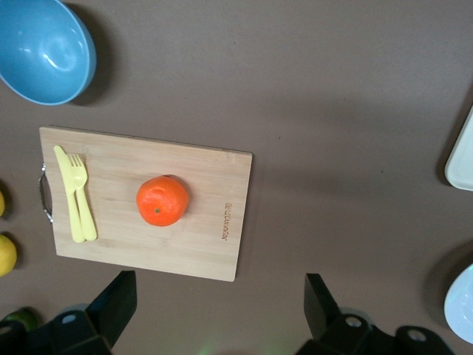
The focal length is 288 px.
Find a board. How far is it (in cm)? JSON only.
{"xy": [213, 185], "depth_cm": 45.4}
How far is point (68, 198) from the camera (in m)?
0.471
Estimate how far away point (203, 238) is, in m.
0.491
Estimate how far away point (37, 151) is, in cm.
46.5
